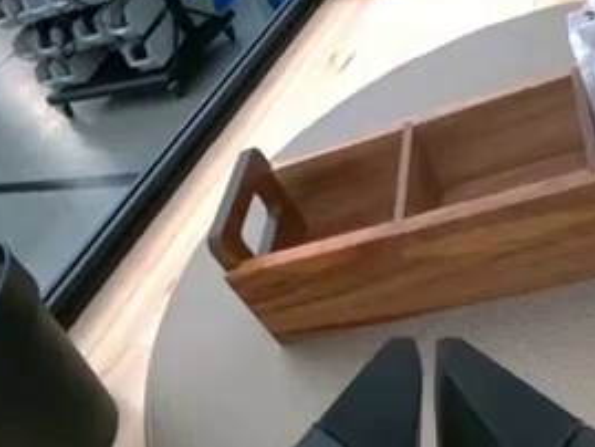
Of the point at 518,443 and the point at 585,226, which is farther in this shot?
the point at 585,226

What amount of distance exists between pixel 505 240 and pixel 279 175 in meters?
0.13

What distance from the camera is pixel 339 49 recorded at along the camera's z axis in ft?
1.79

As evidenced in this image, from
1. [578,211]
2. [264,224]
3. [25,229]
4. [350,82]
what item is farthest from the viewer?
[25,229]

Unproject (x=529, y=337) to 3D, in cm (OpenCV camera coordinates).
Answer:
(9.0, 4.4, 26.9)

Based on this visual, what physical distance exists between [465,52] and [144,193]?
9.16 inches

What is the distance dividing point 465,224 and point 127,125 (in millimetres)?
2963

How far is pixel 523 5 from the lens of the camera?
46.2 centimetres

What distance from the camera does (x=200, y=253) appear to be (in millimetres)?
432

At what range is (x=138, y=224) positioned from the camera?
19.21 inches

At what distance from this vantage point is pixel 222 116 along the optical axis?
1.806 ft

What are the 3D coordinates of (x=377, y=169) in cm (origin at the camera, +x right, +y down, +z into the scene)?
(3.9, -2.6, 34.4)

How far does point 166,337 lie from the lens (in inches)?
15.29

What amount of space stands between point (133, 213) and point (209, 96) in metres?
0.12

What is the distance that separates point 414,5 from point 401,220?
12.28 inches

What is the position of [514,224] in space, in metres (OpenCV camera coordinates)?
(0.082, 0.000, 0.263)

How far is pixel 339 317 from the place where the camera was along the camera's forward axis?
1.038ft

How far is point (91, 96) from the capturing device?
3315mm

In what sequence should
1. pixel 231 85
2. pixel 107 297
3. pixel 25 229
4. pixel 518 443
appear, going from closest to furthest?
1. pixel 518 443
2. pixel 107 297
3. pixel 231 85
4. pixel 25 229

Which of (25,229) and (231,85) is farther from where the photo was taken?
(25,229)

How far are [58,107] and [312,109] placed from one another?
11.423 feet

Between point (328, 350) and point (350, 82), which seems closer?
point (328, 350)

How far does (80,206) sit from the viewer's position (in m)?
2.71
